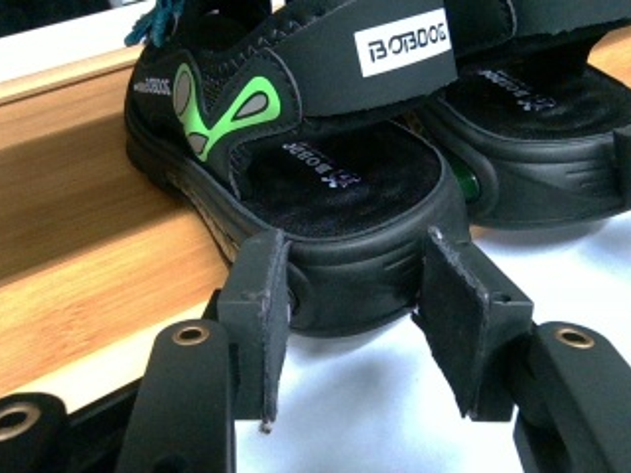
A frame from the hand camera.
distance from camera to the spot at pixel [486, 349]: 7.2 cm
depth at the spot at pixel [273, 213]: 11.9 cm
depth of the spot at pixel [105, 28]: 33.3 cm
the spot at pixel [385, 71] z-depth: 9.4 cm
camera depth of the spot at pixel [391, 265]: 10.7 cm
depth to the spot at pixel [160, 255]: 15.8 cm
